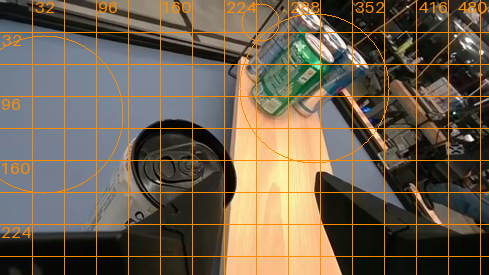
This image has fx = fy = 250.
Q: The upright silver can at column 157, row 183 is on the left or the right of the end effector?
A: Left
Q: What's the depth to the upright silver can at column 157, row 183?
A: 10.8 centimeters
